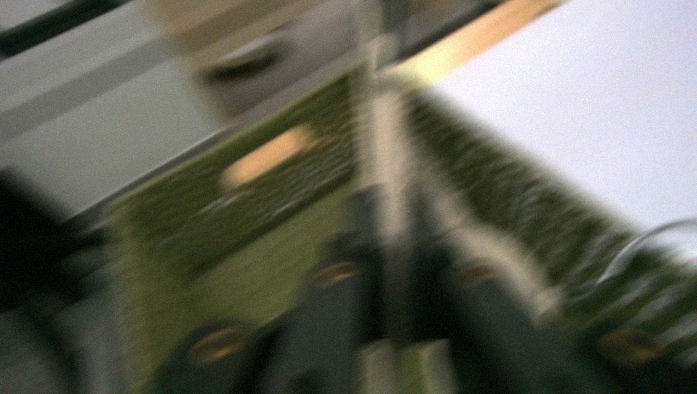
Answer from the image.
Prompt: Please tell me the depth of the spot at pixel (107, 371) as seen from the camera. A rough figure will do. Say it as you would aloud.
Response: forty inches

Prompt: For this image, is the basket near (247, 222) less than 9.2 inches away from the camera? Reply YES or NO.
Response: NO

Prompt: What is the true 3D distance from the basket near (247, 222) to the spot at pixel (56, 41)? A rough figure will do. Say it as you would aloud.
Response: forty-three inches

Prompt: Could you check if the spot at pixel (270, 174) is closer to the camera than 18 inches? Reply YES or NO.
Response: YES

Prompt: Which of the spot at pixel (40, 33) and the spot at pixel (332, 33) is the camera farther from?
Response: the spot at pixel (332, 33)

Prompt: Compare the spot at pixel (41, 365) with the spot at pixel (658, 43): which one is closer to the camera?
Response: the spot at pixel (658, 43)

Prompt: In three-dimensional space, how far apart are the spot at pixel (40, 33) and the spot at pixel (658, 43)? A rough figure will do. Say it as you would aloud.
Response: forty-four inches

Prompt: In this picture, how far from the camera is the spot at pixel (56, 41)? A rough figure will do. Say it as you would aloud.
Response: forty inches

